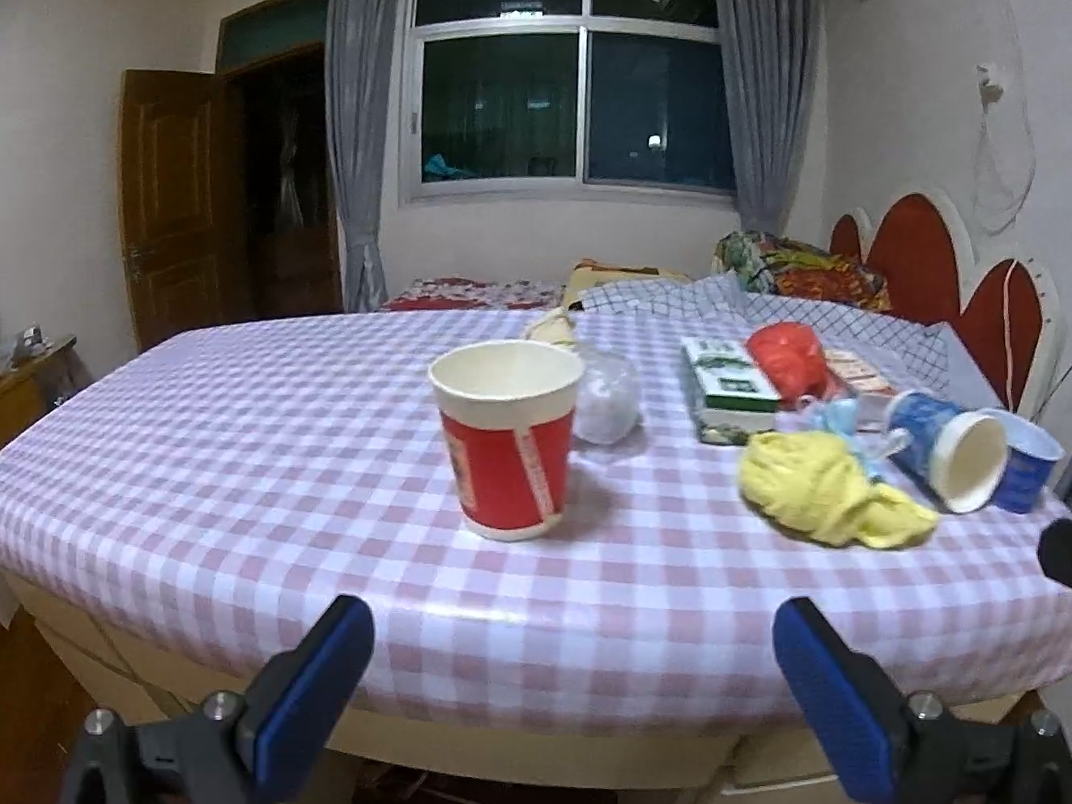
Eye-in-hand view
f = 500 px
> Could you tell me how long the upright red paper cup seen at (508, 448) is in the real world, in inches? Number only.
3.7
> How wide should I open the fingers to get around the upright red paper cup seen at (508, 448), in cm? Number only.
5.5
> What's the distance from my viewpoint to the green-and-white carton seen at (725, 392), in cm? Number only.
30.3
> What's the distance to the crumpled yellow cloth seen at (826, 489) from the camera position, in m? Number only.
0.218
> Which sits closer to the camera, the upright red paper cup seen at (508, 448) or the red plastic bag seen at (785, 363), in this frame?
upright red paper cup
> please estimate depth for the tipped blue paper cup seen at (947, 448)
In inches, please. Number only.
9.0
